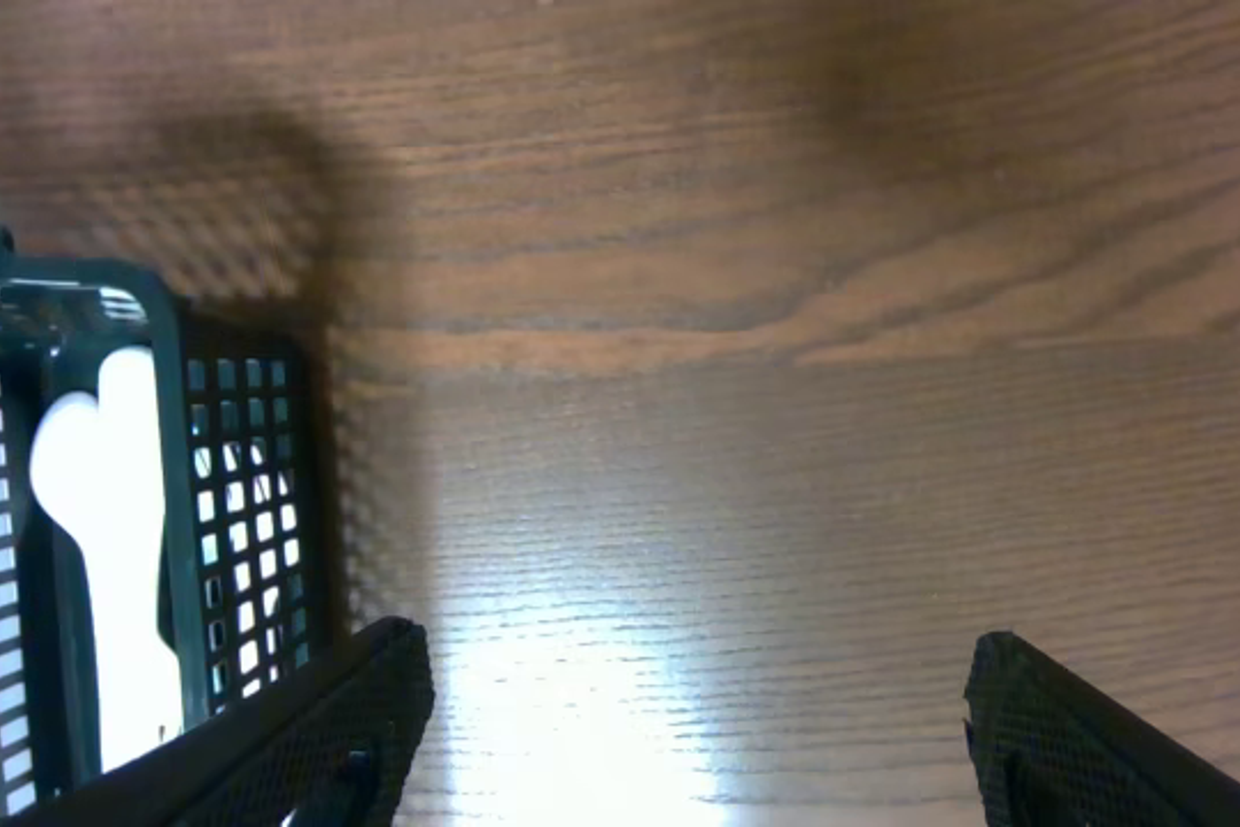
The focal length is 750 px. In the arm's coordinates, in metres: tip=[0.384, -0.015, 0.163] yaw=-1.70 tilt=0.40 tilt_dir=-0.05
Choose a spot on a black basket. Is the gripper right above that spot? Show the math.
Black basket: at (269, 600)
Going straight down, the gripper lands at: (713, 495)
Gap right in the image ≈ -0.139 m
Gap up in the image ≈ -0.029 m
Image right, in the arm's axes = (cos(yaw), sin(yaw)) = (cos(-1.70), sin(-1.70)) = (-0.129, -0.992)
Image up, in the arm's axes = (-sin(yaw), cos(yaw)) = (0.992, -0.129)
Move = gap right × image right + gap up × image up = -0.139 × (-0.129, -0.992) + (-0.029) × (0.992, -0.129) = (-0.011, 0.142) m
New position = tip + move = (0.384, -0.015) + (-0.011, 0.142) = (0.373, 0.127) m
Distance to move = √((-0.011)² + 0.142²) = 0.142 m
Lined up (within 0.02 m)? 0.142 ≥ 0.02, so no
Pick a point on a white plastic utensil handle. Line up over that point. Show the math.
White plastic utensil handle: at (95, 446)
Going straight down, the gripper lands at: (713, 495)
Gap right in the image ≈ -0.222 m
Gap up in the image ≈ 0.017 m
Image right, in the arm's axes = (cos(yaw), sin(yaw)) = (cos(-1.70), sin(-1.70)) = (-0.129, -0.992)
Image up, in the arm's axes = (-sin(yaw), cos(yaw)) = (0.992, -0.129)
Move = gap right × image right + gap up × image up = -0.222 × (-0.129, -0.992) + 0.017 × (0.992, -0.129) = (0.046, 0.218) m
New position = tip + move = (0.384, -0.015) + (0.046, 0.218) = (0.430, 0.203) m
Distance to move = √(0.046² + 0.218²) = 0.223 m
Lined up to begin with (within 0.02 m)? 0.223 ≥ 0.02, so no
